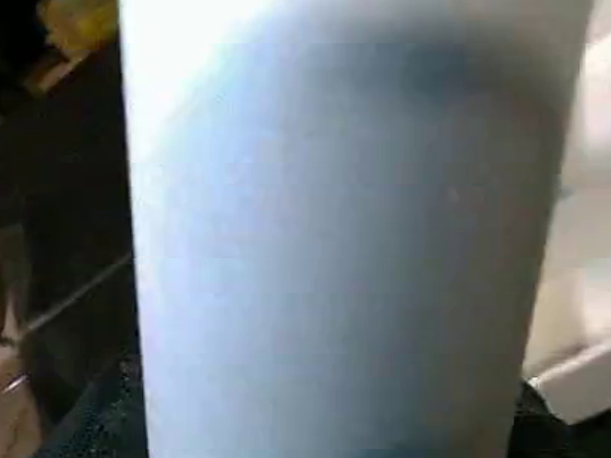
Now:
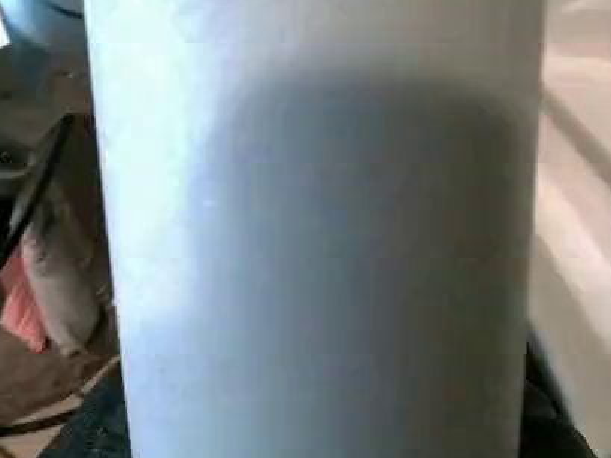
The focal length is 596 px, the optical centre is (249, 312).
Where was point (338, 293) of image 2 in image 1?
out of view
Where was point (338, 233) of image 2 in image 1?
out of view
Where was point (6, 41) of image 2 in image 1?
out of view
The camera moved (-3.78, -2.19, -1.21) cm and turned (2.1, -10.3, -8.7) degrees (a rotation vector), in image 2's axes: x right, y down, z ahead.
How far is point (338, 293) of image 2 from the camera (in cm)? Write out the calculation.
In image 1: out of view, so can't triangulate
Depth by eye ≈ 5.2 cm
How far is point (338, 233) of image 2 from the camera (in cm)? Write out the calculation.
In image 1: out of view, so can't triangulate
Depth by eye ≈ 5.0 cm
